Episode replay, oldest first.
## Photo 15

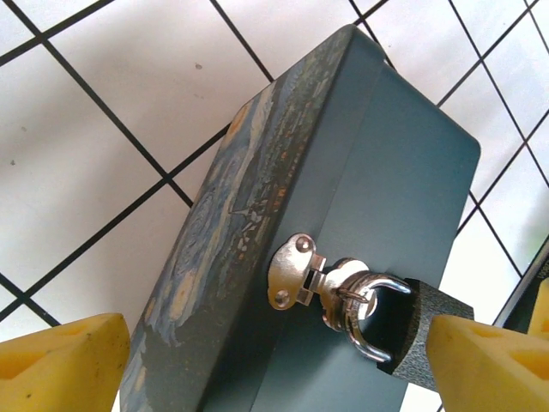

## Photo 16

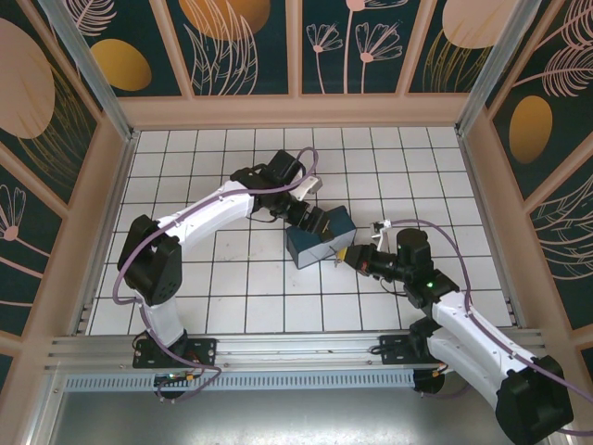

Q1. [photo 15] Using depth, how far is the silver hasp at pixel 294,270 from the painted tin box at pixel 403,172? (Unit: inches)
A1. 2.1 inches

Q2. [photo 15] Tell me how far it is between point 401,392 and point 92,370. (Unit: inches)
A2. 3.9 inches

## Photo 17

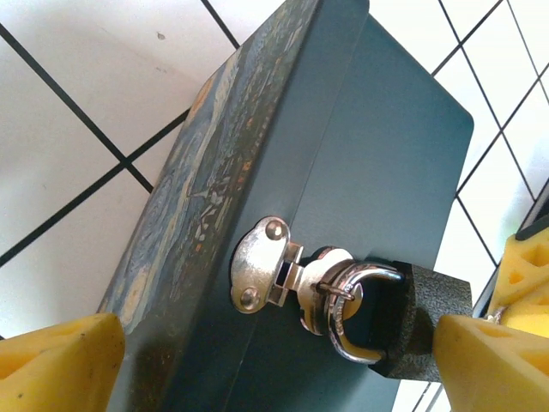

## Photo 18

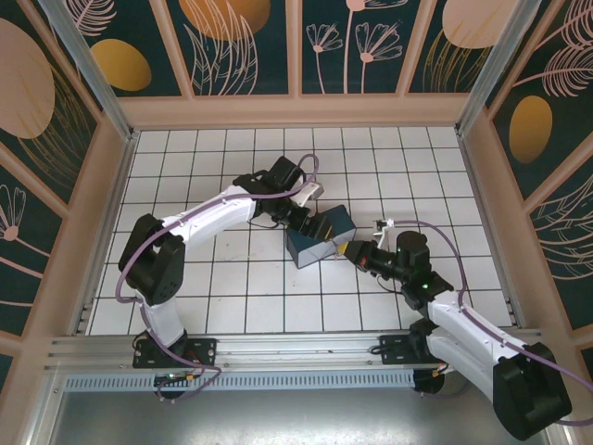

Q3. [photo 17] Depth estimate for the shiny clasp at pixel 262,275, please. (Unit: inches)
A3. 3.0 inches

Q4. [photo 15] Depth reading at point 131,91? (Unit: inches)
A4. 7.9 inches

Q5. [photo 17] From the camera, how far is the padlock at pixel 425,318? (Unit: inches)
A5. 3.6 inches

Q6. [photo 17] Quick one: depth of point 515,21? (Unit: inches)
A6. 14.1 inches

